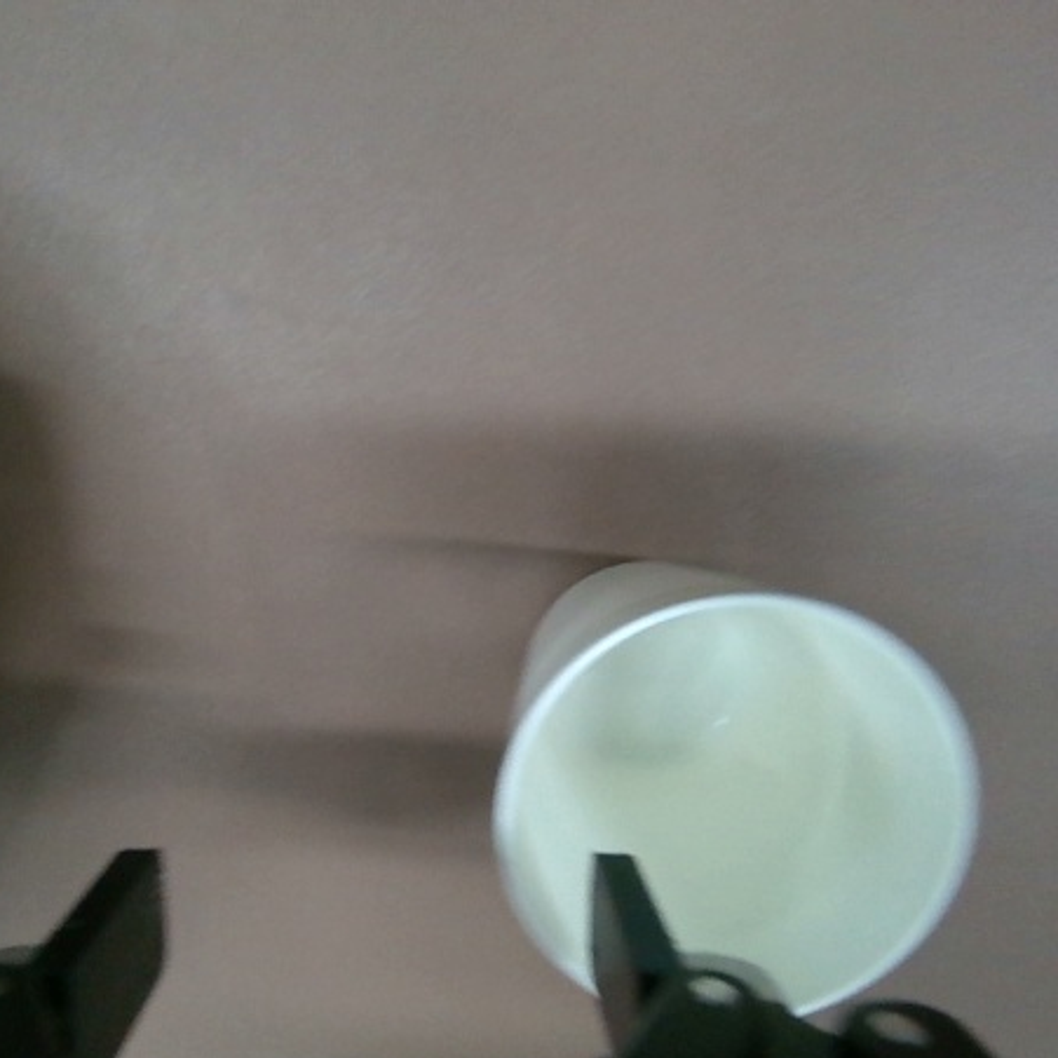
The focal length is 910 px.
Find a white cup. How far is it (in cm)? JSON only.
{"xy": [730, 733], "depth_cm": 22.2}
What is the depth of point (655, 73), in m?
0.20
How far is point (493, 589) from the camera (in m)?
0.23
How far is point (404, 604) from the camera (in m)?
0.23
